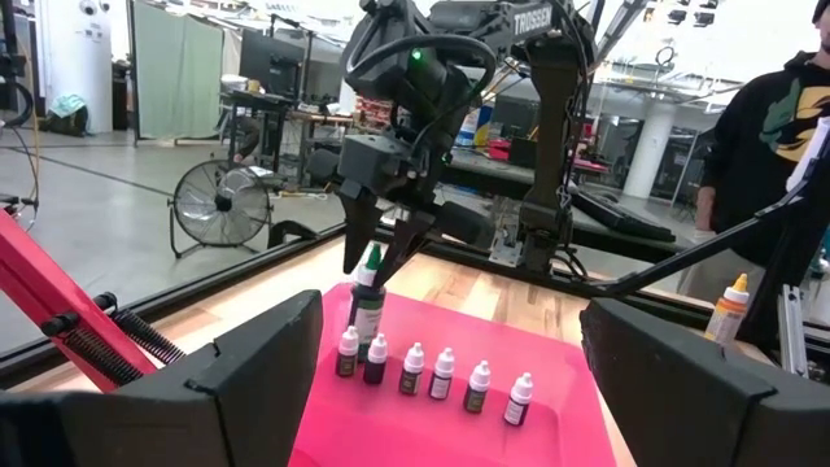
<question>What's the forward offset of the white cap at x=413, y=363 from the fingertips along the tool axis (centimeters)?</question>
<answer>The white cap at x=413, y=363: 25.2 centimeters.</answer>
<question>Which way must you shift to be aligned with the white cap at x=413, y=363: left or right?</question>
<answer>Pretty sure it's left.</answer>
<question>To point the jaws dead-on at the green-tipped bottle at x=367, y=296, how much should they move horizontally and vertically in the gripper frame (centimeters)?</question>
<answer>The gripper should go 6.1 centimeters left and 14.1 centimeters down.</answer>
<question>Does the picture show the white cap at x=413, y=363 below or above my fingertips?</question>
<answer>In the picture, the white cap at x=413, y=363 is below the fingertips.</answer>
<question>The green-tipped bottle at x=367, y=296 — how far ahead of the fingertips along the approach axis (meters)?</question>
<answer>Approx. 0.274 meters.</answer>
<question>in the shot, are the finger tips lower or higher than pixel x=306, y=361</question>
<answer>The finger tips are higher in the shot.</answer>
